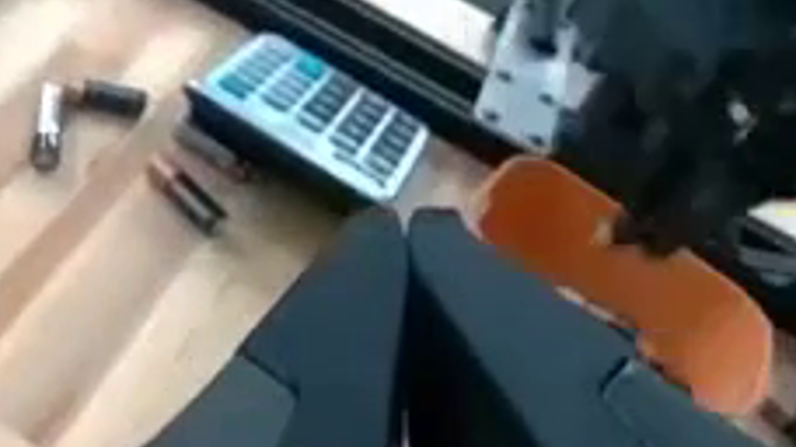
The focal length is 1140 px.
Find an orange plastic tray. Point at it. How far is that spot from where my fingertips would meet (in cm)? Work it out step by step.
Where the fingertips would meet: at (412, 270), depth ~ 11.0 cm
Orange plastic tray: at (546, 214), depth ~ 61.1 cm
Forward = object depth - fingertip depth = 61.1 - 11.0 = 50.1 cm
Right of the fingertips ~ 11.9 cm
Down from the fingertips ~ 5.8 cm
Straight-line distance = sqrt(forward**2 + right**2 + down**2) = sqrt(50.1**2 + 11.9**2 + 5.8**2) = 51.8 cm
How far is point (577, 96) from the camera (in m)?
0.76
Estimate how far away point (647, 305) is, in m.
0.60
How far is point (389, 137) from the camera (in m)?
0.64
